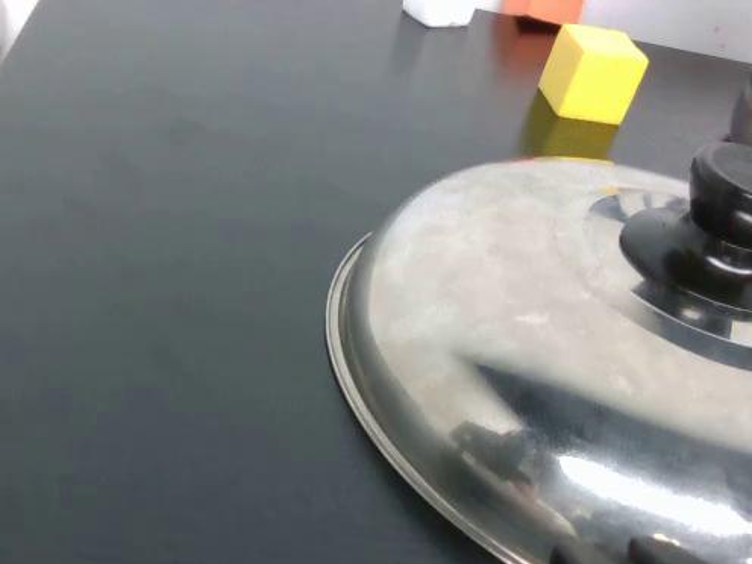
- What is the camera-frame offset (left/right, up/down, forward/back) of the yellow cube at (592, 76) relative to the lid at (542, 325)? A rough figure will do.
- Right: 93 millimeters / up: 141 millimeters / forward: 221 millimeters
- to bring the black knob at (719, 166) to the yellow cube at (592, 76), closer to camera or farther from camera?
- Farther
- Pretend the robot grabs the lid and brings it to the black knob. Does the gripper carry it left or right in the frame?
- Right
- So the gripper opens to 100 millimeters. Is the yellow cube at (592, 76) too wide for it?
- Nope
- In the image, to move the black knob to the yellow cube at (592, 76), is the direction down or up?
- Up
